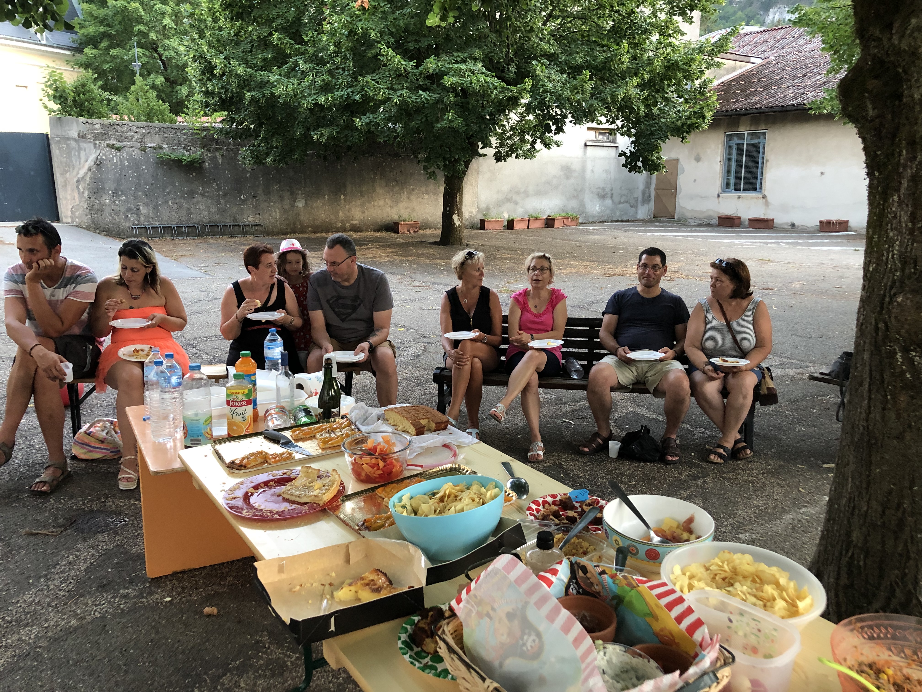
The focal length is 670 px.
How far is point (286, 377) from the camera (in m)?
3.54
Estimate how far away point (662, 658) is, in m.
1.36
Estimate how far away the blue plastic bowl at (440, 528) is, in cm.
192.9
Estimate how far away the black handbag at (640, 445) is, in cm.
471.5
